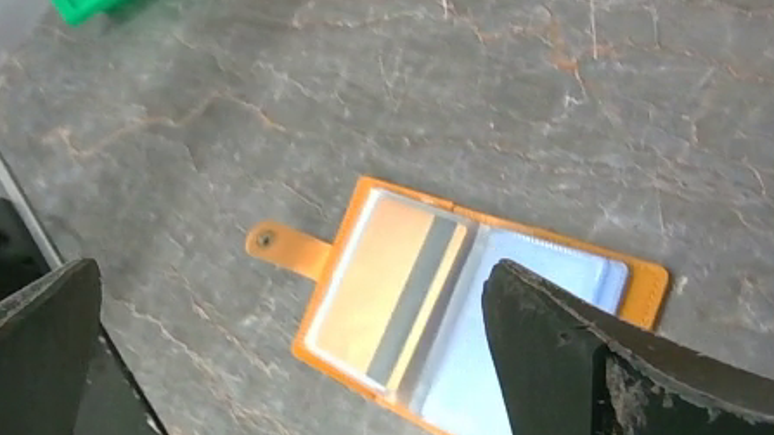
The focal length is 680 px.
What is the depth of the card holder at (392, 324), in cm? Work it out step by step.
Actual span ≈ 10.3 cm
Opposite edges: (387, 407), (484, 213)
Apparent span = √((484 - 387)² + (407 - 213)²) = 217 px
Distance from the camera = focal length · actual span / apparent span = 680 · 10.3 / 217 = 32.3 cm
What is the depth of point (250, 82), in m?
0.456
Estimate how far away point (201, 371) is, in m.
0.402
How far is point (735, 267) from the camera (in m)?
0.265
